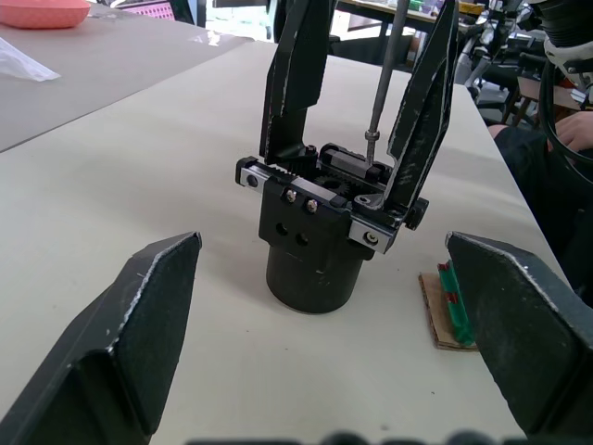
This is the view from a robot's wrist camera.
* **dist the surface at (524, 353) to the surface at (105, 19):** 771 mm
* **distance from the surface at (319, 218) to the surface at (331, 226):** 6 mm
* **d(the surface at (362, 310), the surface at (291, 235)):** 63 mm
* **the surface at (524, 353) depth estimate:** 68 mm
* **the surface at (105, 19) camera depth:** 630 mm
